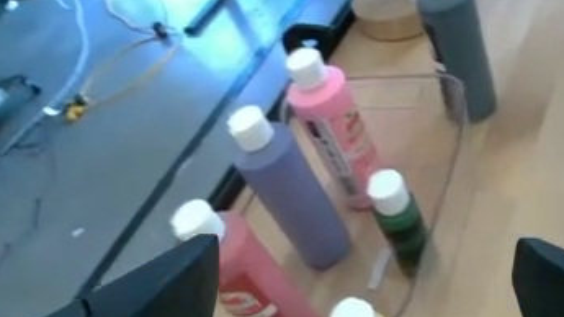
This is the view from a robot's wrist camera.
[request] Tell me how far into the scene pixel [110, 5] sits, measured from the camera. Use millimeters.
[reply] 3824
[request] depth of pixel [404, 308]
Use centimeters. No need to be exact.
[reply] 41
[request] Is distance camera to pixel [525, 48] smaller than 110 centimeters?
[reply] Yes.
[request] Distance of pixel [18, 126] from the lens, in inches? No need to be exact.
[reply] 120
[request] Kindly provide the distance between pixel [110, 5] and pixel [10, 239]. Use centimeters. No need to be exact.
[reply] 209
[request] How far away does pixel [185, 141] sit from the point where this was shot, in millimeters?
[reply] 2280
